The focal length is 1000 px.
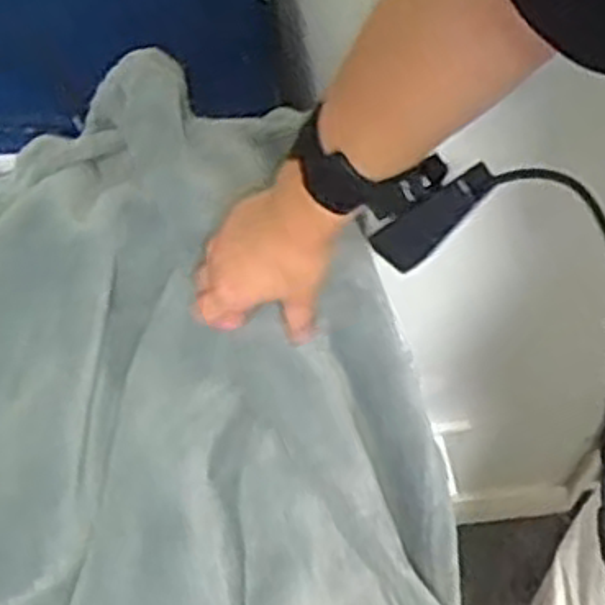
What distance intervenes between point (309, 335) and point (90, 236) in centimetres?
17.9

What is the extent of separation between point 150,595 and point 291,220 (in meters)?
0.279

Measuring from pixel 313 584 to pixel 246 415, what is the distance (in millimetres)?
118

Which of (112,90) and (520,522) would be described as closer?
(112,90)

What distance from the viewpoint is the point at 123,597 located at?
2.211ft

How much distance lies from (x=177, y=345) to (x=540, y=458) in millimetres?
661

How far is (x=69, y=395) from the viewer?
70.7 centimetres

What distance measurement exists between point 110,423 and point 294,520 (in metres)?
0.146

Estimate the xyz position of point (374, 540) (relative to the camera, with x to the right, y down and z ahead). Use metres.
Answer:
(0.046, 0.155, 0.676)

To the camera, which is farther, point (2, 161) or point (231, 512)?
point (2, 161)

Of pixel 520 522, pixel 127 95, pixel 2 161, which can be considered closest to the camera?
pixel 127 95

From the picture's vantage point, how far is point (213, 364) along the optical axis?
721 mm

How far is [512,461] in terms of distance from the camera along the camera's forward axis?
4.061ft

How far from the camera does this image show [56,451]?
69.6 centimetres

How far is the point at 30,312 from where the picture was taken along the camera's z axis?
27.97 inches

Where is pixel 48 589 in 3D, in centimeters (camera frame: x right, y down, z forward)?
(-17.1, 19.1, 67.5)

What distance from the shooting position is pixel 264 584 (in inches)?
25.71

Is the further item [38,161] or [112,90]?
[112,90]

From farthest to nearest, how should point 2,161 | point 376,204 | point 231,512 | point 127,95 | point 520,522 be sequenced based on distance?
point 520,522 → point 2,161 → point 127,95 → point 231,512 → point 376,204

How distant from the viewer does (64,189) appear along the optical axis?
29.56 inches

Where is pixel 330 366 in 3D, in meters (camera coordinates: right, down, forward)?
(0.018, 0.043, 0.692)

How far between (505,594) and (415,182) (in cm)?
100.9

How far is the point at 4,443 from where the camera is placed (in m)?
0.687
